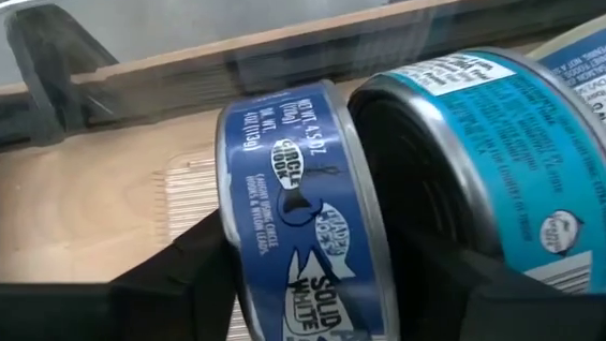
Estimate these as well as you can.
Aiming the tool tip at the lighter blue can located at x=482, y=162 without moving forward requires four centimetres to the right and three centimetres up.
The separation between the fingertips and the dark blue fish can located at x=299, y=227 measures four centimetres.
The scene depth at the lighter blue can located at x=482, y=162 is eight centimetres.
